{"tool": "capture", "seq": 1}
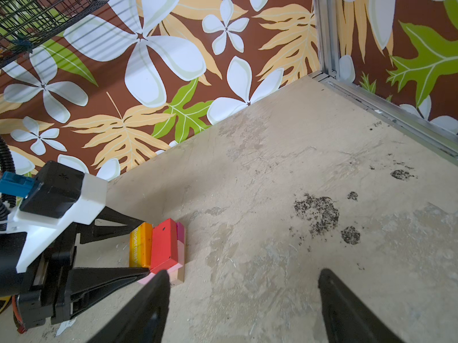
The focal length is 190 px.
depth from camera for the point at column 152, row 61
About 43.9 cm.
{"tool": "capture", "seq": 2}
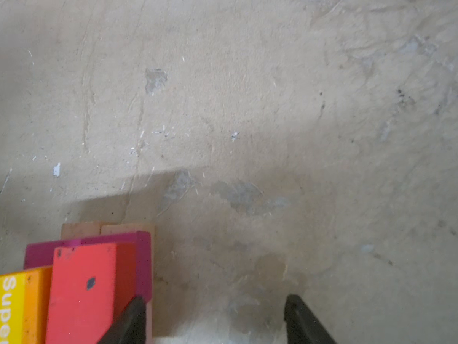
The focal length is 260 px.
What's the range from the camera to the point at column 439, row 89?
The point at column 439, row 89 sits about 13.0 cm away.
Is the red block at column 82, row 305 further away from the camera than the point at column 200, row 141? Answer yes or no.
No.
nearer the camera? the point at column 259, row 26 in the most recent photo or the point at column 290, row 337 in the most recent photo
It looks like the point at column 290, row 337 in the most recent photo is nearer.
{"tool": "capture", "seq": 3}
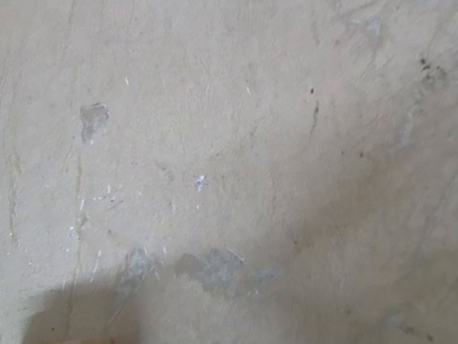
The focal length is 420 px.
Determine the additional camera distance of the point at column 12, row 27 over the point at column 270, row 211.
By about 10.9 cm.
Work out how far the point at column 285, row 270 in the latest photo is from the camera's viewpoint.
I'd say 13.1 cm.
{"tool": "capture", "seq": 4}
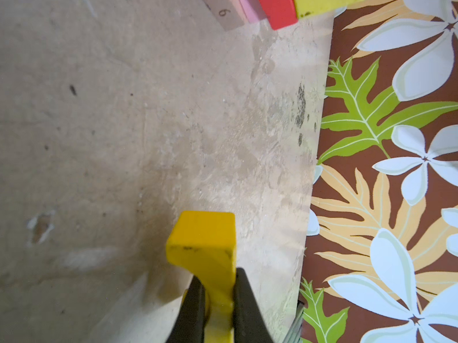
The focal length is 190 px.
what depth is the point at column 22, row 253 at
Close to 5.7 cm.
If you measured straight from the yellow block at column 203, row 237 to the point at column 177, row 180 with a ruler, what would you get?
3.9 cm
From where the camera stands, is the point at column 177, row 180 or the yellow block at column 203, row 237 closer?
The yellow block at column 203, row 237 is nearer the lens.
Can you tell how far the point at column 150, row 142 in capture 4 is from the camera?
It's 9.0 cm away.
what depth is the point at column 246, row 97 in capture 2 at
Estimated at 14.9 cm.
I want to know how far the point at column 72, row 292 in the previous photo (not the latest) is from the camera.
The point at column 72, row 292 in the previous photo (not the latest) sits about 17.5 cm away.
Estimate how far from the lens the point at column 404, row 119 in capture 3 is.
It's about 12.4 cm away.
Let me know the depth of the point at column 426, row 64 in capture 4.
39.8 cm or so.
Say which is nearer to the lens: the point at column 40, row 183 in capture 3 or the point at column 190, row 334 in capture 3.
That's the point at column 190, row 334 in capture 3.
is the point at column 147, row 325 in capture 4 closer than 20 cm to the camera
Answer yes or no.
Yes.
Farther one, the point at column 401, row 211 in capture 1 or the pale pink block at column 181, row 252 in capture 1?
It would be the pale pink block at column 181, row 252 in capture 1.
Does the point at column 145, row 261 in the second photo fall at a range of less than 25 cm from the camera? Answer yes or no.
Yes.
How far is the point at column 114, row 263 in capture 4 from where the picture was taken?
Depth: 8.2 cm.
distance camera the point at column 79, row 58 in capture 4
I'd estimate 6.3 cm.
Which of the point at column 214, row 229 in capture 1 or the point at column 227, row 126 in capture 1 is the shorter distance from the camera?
The point at column 214, row 229 in capture 1 is closest.
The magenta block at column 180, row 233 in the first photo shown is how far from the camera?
About 28.1 cm.
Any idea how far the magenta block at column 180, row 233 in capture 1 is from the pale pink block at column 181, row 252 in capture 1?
It comes to 2.8 cm.
